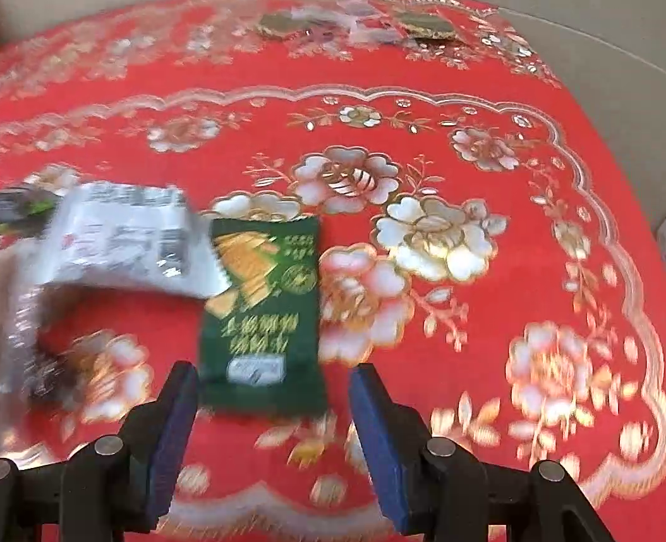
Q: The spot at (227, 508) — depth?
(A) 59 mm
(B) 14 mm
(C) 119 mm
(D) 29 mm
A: (C) 119 mm
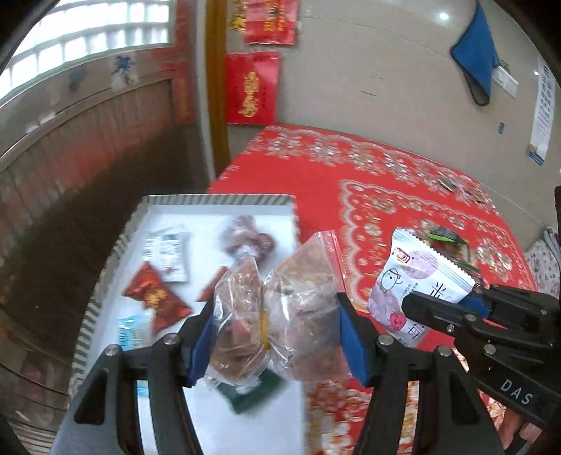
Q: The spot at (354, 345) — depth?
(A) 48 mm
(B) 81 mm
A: (B) 81 mm
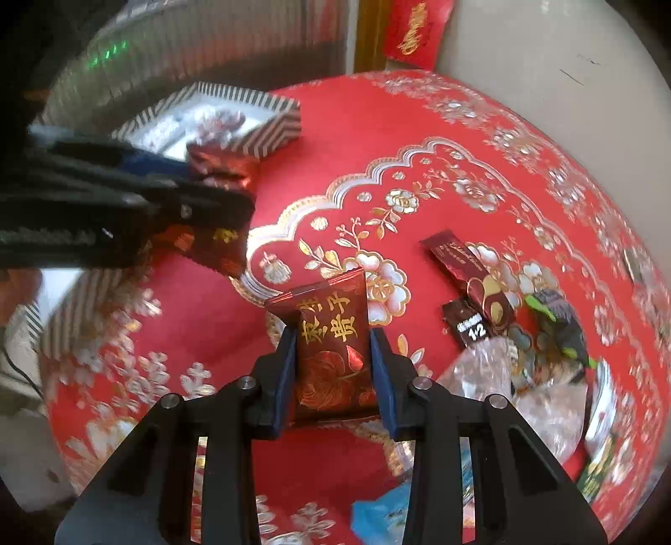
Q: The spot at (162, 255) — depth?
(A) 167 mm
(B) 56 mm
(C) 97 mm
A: (A) 167 mm
